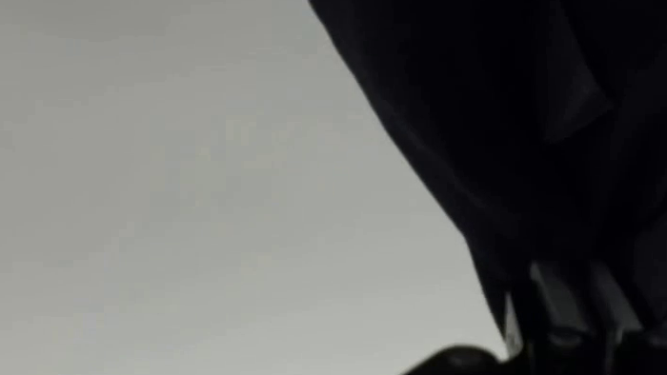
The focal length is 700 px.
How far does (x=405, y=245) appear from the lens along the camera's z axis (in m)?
0.946

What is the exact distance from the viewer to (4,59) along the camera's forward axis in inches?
37.35

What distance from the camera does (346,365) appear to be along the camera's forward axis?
2.923ft

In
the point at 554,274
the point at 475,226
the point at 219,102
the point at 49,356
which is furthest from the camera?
the point at 219,102

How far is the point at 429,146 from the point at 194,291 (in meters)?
0.754

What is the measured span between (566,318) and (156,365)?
0.798 m

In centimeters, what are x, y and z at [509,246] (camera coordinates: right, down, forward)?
(4.4, 1.5, 17.3)

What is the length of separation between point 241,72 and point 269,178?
0.499ft

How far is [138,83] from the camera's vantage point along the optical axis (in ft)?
3.157

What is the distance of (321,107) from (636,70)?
0.829 m

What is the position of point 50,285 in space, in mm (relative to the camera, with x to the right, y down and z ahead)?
(-327, 117, 878)

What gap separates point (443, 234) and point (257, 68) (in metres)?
0.340

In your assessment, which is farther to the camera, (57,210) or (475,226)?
(57,210)

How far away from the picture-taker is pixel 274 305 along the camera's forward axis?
90.1cm

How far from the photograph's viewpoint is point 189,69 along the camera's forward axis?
97.8 centimetres

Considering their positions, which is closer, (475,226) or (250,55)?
(475,226)

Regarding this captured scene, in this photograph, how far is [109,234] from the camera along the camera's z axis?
0.903 metres

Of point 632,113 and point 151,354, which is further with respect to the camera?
point 151,354

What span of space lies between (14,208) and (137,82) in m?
0.214

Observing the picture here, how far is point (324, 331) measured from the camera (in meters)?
0.900

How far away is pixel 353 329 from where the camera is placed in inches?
35.64

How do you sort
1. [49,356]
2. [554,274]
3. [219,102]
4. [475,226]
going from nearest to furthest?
[554,274], [475,226], [49,356], [219,102]

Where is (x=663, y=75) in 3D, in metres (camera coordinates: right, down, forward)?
(0.083, -0.028, 0.168)
